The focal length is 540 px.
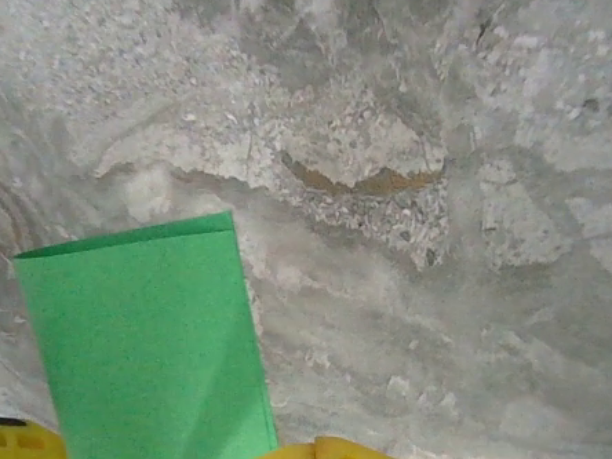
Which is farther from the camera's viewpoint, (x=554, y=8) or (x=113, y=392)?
(x=113, y=392)

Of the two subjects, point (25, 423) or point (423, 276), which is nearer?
point (423, 276)

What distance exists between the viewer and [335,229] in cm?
12.1

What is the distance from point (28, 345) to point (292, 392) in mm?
153

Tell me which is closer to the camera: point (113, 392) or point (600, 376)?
point (600, 376)

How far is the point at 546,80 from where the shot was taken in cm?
9.0

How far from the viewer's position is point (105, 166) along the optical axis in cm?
17.3

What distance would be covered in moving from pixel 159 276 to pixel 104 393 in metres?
0.051

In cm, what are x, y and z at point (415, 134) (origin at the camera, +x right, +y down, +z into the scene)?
(2.1, -1.8, 10.6)

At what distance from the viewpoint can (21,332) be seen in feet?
0.778

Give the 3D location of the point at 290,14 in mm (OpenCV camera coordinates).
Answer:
(-3, -47, 120)

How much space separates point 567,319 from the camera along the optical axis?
0.306ft

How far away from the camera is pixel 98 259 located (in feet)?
0.554

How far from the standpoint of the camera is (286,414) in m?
0.141

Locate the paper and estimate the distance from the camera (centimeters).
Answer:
[142, 360], 16.4 centimeters

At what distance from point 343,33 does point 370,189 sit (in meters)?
0.032

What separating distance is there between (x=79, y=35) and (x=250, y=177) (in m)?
0.081

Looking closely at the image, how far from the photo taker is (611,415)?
3.58 inches
